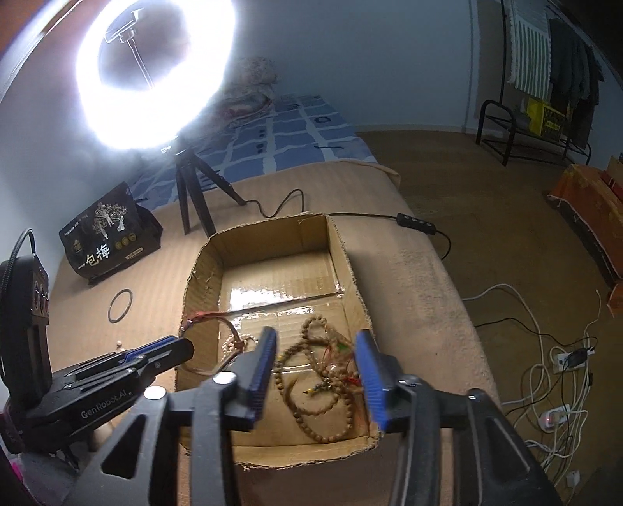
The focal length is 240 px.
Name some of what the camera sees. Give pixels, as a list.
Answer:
- brown bead necklace (323, 385)
- dark bangle (120, 305)
- red watch strap (206, 316)
- ring light (155, 70)
- open cardboard box (351, 272)

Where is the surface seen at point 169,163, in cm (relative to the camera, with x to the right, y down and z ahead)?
(-57.1, -41.2, 74.1)

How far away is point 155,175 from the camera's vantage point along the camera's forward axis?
0.698 m

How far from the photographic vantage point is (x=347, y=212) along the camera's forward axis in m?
0.373

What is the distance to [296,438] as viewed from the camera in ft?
0.588

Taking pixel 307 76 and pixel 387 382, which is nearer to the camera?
pixel 387 382

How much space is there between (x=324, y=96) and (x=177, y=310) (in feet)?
4.894

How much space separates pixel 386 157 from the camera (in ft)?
3.843

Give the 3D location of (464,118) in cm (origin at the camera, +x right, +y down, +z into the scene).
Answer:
(118.4, -119.6, 133.8)

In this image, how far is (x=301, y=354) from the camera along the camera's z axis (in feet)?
0.753

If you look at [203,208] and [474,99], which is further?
[474,99]

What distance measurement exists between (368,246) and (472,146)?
1631mm

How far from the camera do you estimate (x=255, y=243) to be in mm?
308

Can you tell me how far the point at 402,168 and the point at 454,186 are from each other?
284 mm

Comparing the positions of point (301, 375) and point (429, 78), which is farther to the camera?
point (429, 78)

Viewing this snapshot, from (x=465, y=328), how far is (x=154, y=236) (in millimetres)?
528

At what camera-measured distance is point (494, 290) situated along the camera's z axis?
611mm

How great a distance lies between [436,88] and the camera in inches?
46.23
